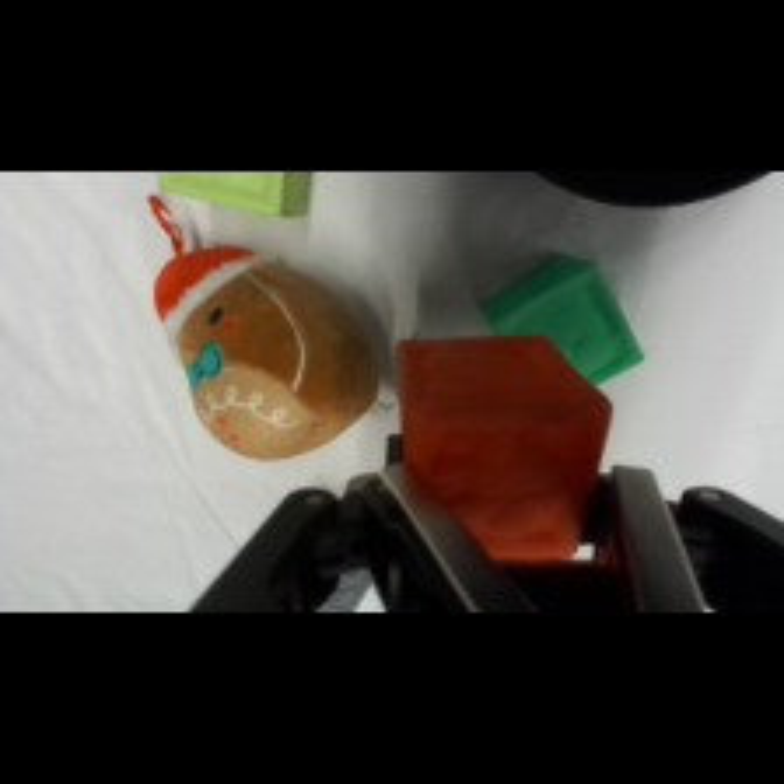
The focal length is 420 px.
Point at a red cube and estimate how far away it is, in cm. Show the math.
Pixel: (505, 435)
Edges: (406, 453), (602, 447)
Size in the image = √((602 − 406)² + (453 − 447)²) = 196 px
Real size ≈ 5.2 cm
Depth = focal length × real size / size in the image = 420 × 5.2 / 196 = 11.1 cm
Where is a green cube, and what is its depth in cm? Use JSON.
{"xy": [568, 299], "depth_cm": 19.6}
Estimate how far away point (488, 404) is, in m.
0.113
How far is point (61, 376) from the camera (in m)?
0.281
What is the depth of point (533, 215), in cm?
23.1
